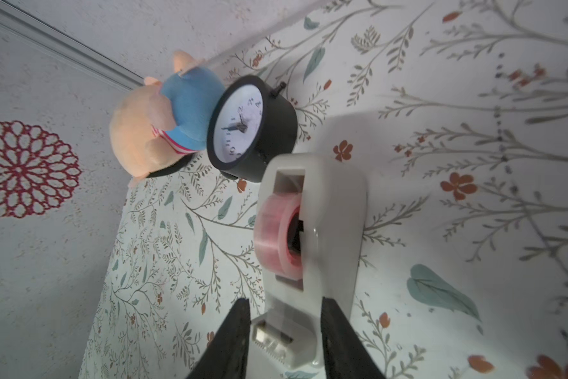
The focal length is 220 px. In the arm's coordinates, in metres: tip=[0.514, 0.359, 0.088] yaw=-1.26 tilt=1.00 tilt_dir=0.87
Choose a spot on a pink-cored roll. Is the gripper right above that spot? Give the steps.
Pink-cored roll: pixel (278, 259)
Going straight down, the gripper lands at: (344, 299)
Offset right in the picture ~ -0.009 m
Offset up in the picture ~ 0.021 m
Picture right, in the arm's axes = (cos(yaw), sin(yaw)) = (cos(-1.26), sin(-1.26)) = (0.306, -0.952)
Picture up, in the arm's axes = (-sin(yaw), cos(yaw)) = (0.952, 0.306)
Move = offset right * picture right + offset up * picture up = -0.009 * (0.306, -0.952) + 0.021 * (0.952, 0.306) = (0.017, 0.015) m
Goal = tip + move = (0.514, 0.359) + (0.017, 0.015) = (0.531, 0.374) m
Distance to move = sqrt(0.017**2 + 0.015**2) = 0.023 m
Lined up (within 0.02 m)? 0.023 >= 0.02, so no
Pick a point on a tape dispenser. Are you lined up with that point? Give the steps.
Tape dispenser: pixel (312, 207)
Going straight down, the gripper lands at: (344, 299)
Offset right in the picture ~ 0.006 m (measured parallel to the ground, though from here the point appears left of the landing spot)
Offset up in the picture ~ 0.046 m
Picture right, in the arm's axes = (cos(yaw), sin(yaw)) = (cos(-1.26), sin(-1.26)) = (0.306, -0.952)
Picture up, in the arm's axes = (-sin(yaw), cos(yaw)) = (0.952, 0.306)
Move = offset right * picture right + offset up * picture up = 0.006 * (0.306, -0.952) + 0.046 * (0.952, 0.306) = (0.046, 0.008) m
Goal = tip + move = (0.514, 0.359) + (0.046, 0.008) = (0.560, 0.367) m
Distance to move = sqrt(0.046**2 + 0.008**2) = 0.047 m
Lined up (within 0.02 m)? 0.047 >= 0.02, so no
